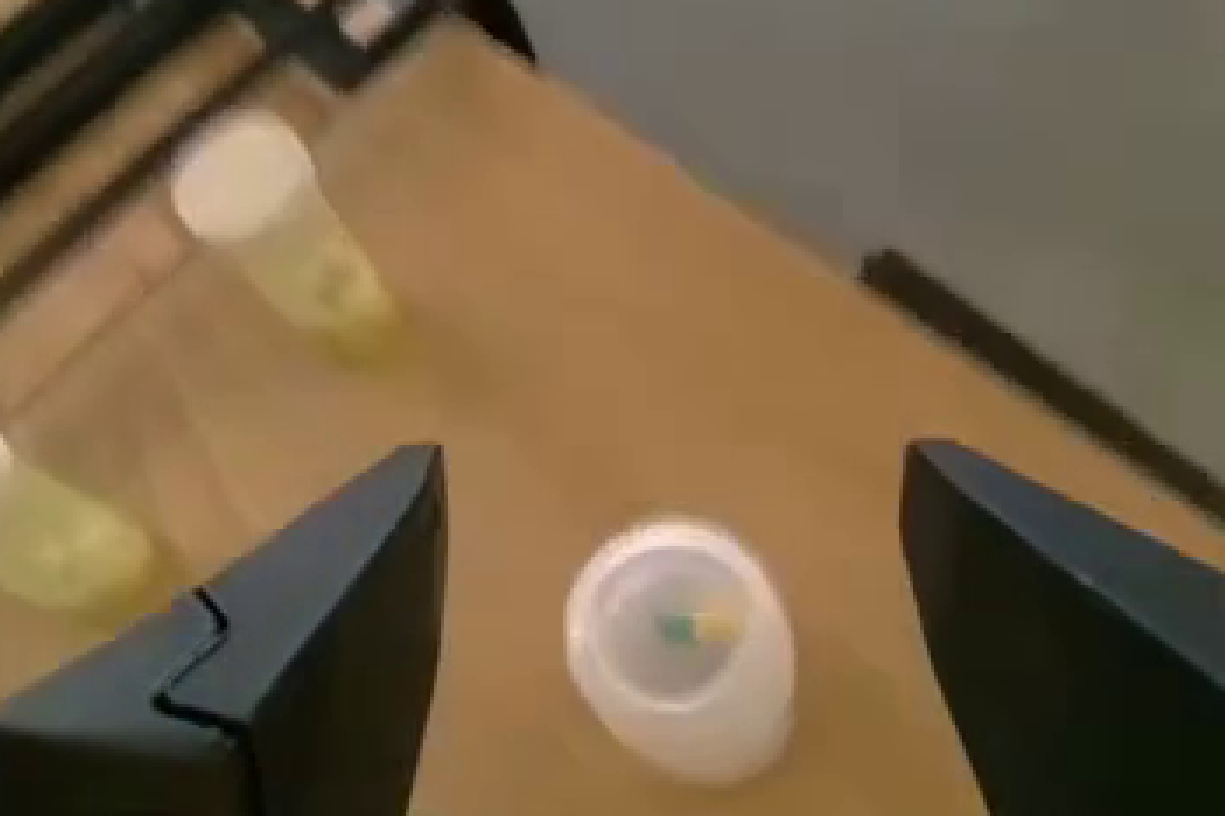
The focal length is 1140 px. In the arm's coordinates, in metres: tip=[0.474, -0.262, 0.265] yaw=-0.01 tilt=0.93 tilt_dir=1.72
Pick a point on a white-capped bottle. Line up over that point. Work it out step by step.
White-capped bottle: at (677, 642)
Going straight down, the gripper lands at: (779, 727)
Gap right in the image: about -0.018 m
Gap up in the image: about 0.016 m
Image right, in the arm's axes = (cos(yaw), sin(yaw)) = (cos(-0.01), sin(-0.01)) = (1.000, -0.010)
Image up, in the arm's axes = (-sin(yaw), cos(yaw)) = (0.010, 1.000)
Move = gap right * image right + gap up * image up = -0.018 * (1.000, -0.010) + 0.016 * (0.010, 1.000) = (-0.018, 0.016) m
New position = tip + move = (0.474, -0.262) + (-0.018, 0.016) = (0.456, -0.246) m
Length of the move = sqrt((-0.018)^2 + 0.016^2) = 0.024 m
Lined up before moving (within 0.02 m)? 0.024 >= 0.02, so no
